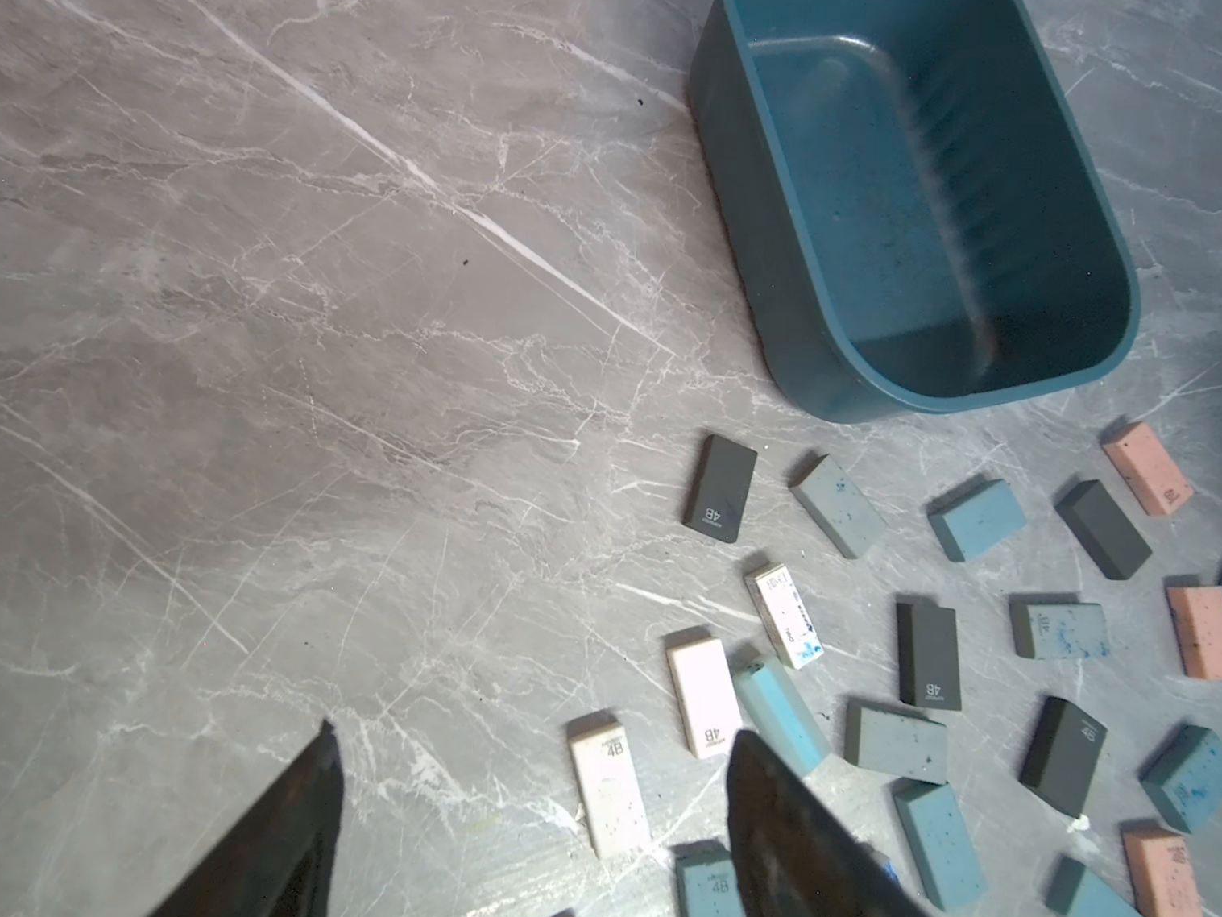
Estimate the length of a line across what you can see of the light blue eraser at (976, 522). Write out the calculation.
Real size ≈ 4.8 cm
Endpoints: (940, 543), (1017, 500)
Size in the image = √((1017 − 940)² + (543 − 500)²) = 88 px
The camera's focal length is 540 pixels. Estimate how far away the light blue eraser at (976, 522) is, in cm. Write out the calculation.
Distance = focal length × real size / size in the image = 540 × 4.8 / 88 = 29.5 cm
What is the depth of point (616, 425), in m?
0.270
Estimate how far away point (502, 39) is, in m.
0.305
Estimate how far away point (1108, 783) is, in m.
0.270
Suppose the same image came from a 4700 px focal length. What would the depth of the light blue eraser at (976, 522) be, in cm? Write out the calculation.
Distance = focal length × real size / size in the image = 4700 × 4.8 / 88 = 256.4 cm
